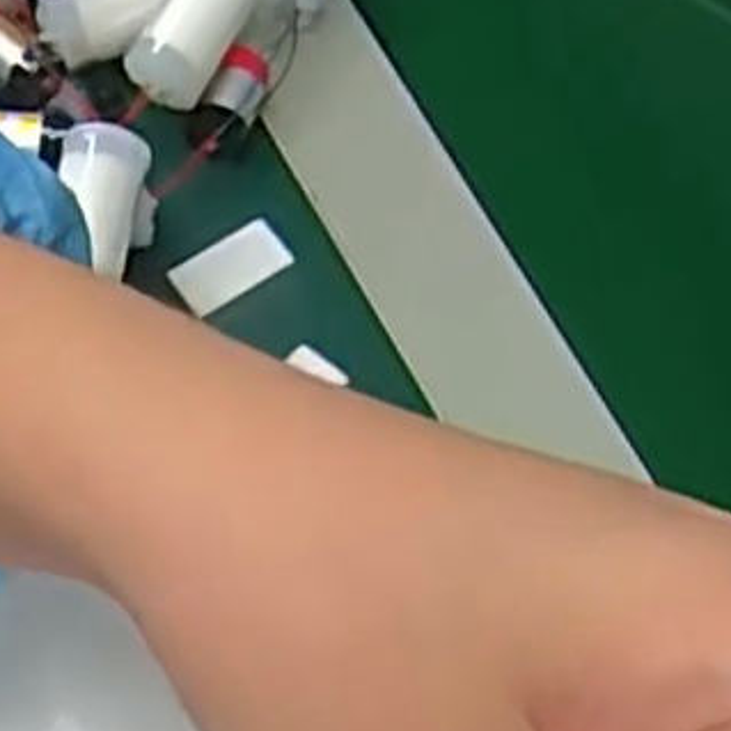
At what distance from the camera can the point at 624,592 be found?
197 mm

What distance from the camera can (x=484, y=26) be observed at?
1.703ft

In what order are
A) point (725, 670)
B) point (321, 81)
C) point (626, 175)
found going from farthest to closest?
point (626, 175) > point (321, 81) > point (725, 670)

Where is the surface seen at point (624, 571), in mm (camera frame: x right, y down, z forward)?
(34, 27, 199)

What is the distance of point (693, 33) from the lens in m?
0.524

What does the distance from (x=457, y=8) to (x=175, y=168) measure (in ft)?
0.524

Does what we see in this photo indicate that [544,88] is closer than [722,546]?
No

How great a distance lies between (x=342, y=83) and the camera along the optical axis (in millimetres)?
425

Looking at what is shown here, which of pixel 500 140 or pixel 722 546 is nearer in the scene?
pixel 722 546

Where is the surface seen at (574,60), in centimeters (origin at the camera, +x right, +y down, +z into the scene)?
(7.2, -10.5, 53.6)

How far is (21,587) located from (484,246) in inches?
6.69

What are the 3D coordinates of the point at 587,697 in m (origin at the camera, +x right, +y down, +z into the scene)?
(0.029, 0.044, 0.197)

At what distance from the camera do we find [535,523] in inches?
7.88

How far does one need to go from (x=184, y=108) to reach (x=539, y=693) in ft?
0.766

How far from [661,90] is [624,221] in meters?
0.057

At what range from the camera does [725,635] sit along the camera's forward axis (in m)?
0.196

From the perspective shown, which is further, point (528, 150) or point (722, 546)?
point (528, 150)

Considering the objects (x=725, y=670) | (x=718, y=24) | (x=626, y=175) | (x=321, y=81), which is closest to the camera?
(x=725, y=670)

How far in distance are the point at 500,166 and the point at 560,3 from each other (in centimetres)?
7.1

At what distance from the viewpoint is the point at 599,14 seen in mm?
521

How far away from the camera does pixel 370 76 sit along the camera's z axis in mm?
427

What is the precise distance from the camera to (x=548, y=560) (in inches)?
7.76
